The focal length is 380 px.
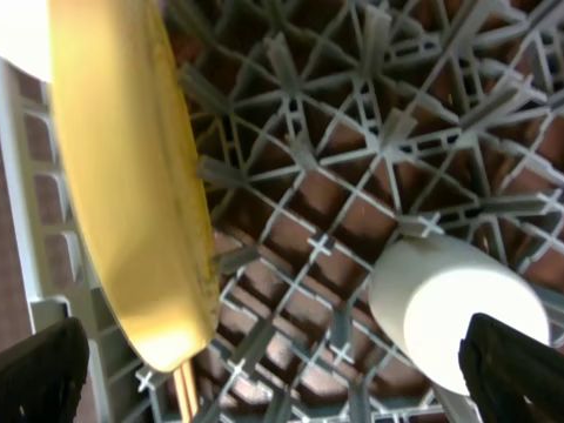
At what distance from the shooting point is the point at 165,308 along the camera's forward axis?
124 millimetres

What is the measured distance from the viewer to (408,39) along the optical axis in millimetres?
261

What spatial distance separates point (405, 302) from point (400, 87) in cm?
15.4

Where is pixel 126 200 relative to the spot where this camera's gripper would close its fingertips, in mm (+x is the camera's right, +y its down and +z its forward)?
(-42, -38, 16)

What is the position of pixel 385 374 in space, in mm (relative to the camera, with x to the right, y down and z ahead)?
(72, 114, 268)

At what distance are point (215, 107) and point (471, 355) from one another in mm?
230

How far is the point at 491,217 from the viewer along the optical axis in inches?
9.70

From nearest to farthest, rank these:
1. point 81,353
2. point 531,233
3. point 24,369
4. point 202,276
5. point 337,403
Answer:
point 24,369, point 81,353, point 202,276, point 531,233, point 337,403

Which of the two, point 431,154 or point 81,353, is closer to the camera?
point 81,353

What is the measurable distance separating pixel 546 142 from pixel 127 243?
266mm

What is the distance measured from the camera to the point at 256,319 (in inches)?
11.04

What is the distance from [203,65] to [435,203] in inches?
7.67

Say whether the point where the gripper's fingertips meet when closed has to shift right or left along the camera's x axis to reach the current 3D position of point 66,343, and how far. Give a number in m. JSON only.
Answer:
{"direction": "left", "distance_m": 0.045}

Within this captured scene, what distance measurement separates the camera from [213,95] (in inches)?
10.36

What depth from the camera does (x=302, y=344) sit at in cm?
28.0

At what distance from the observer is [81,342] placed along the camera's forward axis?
0.303 ft

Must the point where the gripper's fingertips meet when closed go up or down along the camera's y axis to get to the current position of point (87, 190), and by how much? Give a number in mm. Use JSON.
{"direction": "up", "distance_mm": 40}

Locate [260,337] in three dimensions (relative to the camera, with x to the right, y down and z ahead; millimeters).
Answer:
(-16, 91, 275)

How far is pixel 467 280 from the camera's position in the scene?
0.524 feet

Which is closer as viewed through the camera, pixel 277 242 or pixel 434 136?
pixel 434 136

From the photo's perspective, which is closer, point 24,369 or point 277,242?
point 24,369

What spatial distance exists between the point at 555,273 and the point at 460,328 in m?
0.14

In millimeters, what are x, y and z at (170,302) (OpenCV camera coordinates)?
(-37, 30, 124)

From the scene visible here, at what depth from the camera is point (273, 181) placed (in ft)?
0.91

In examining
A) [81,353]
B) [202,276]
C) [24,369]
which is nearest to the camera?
[24,369]

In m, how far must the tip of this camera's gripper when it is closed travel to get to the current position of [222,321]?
0.21

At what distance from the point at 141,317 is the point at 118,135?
0.06 meters
